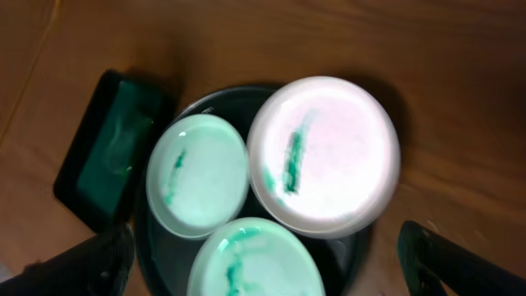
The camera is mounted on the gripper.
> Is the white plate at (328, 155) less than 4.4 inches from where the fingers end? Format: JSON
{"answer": false}
